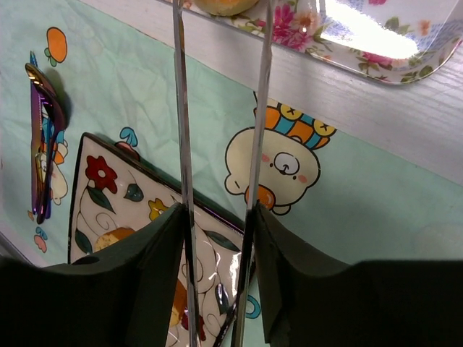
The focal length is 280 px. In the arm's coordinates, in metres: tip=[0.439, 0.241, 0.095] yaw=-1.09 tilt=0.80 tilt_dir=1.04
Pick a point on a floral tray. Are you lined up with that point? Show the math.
Floral tray: at (393, 41)
Spot straight below the gripper: (271, 179)
Gap right in the picture: about 0.070 m
Gap up in the picture: about 0.090 m
Picture right, in the arm's axes = (cos(yaw), sin(yaw)) = (cos(-1.09), sin(-1.09)) = (0.462, -0.887)
Picture up, in the arm's axes = (-sin(yaw), cos(yaw)) = (0.887, 0.462)
Move = gap right * picture right + gap up * picture up = 0.070 * (0.462, -0.887) + 0.090 * (0.887, 0.462) = (0.112, -0.021) m
New position = tip + move = (0.439, 0.241) + (0.112, -0.021) = (0.551, 0.220) m
Distance to move = sqrt(0.112^2 + (-0.021)^2) = 0.114 m
Lined up (within 0.02 m)? 0.114 >= 0.02, so no
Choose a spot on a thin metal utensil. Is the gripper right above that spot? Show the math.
Thin metal utensil: at (265, 59)
Spot straight below the gripper: (271, 179)
Gap right in the picture: about -0.004 m
Gap up in the picture: about 0.085 m
Picture right, in the arm's axes = (cos(yaw), sin(yaw)) = (cos(-1.09), sin(-1.09)) = (0.462, -0.887)
Picture up, in the arm's axes = (-sin(yaw), cos(yaw)) = (0.887, 0.462)
Move = gap right * picture right + gap up * picture up = -0.004 * (0.462, -0.887) + 0.085 * (0.887, 0.462) = (0.074, 0.043) m
New position = tip + move = (0.439, 0.241) + (0.074, 0.043) = (0.513, 0.284) m
Distance to move = sqrt(0.074^2 + 0.043^2) = 0.086 m
Lined up (within 0.02 m)? 0.086 >= 0.02, so no
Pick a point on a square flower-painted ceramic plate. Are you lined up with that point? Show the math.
Square flower-painted ceramic plate: at (119, 195)
Spot straight below the gripper: (271, 179)
Gap right in the picture: about -0.159 m
Gap up in the picture: about -0.034 m
Picture right, in the arm's axes = (cos(yaw), sin(yaw)) = (cos(-1.09), sin(-1.09)) = (0.462, -0.887)
Picture up, in the arm's axes = (-sin(yaw), cos(yaw)) = (0.887, 0.462)
Move = gap right * picture right + gap up * picture up = -0.159 * (0.462, -0.887) + (-0.034) * (0.887, 0.462) = (-0.104, 0.125) m
New position = tip + move = (0.439, 0.241) + (-0.104, 0.125) = (0.335, 0.366) m
Distance to move = sqrt((-0.104)^2 + 0.125^2) = 0.163 m
Lined up (within 0.02 m)? 0.163 >= 0.02, so no
